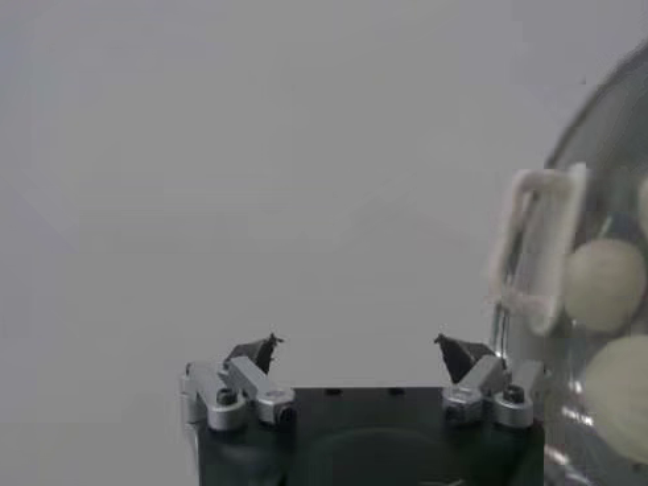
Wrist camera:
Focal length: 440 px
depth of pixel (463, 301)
61.4 cm.
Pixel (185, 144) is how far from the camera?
62.1 cm.
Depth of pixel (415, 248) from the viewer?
61.8 cm.
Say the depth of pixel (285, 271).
61.5 cm.
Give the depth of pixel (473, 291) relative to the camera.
61.5 cm.
